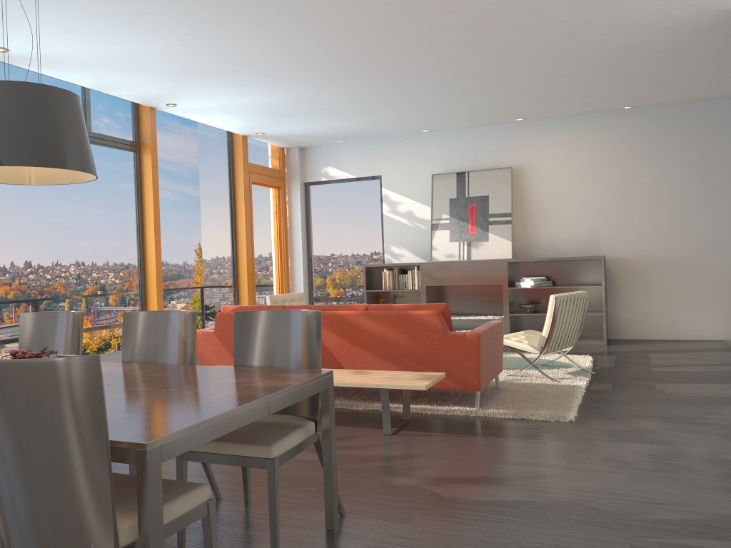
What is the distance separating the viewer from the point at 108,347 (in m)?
7.12

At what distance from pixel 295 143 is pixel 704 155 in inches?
233

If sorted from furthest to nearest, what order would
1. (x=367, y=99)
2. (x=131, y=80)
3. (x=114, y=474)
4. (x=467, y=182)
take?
1. (x=467, y=182)
2. (x=367, y=99)
3. (x=131, y=80)
4. (x=114, y=474)

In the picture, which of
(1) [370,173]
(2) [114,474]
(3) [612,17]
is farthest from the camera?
(1) [370,173]

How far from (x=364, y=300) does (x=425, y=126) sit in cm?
272

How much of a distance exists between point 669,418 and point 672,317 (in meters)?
4.51

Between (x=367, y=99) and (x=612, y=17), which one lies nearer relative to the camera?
(x=612, y=17)

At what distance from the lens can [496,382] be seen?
5515 mm

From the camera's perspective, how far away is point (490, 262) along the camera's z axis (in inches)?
345

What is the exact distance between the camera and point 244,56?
5.88m

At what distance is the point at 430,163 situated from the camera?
976 centimetres

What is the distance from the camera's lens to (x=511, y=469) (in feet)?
11.5

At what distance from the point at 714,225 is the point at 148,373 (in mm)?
7829

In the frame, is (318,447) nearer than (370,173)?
Yes

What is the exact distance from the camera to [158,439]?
69.4 inches

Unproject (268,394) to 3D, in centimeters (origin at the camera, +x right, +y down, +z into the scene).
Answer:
(-35, 46, 231)

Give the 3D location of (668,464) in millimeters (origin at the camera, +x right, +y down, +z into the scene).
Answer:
(1683, 1087, 3516)

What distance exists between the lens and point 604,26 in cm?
547

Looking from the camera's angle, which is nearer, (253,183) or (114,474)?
(114,474)

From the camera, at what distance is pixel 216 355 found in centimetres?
560

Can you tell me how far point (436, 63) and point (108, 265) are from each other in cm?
422

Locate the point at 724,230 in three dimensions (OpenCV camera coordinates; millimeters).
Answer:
(4684, -500, 8250)

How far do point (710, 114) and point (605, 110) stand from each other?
1297 millimetres
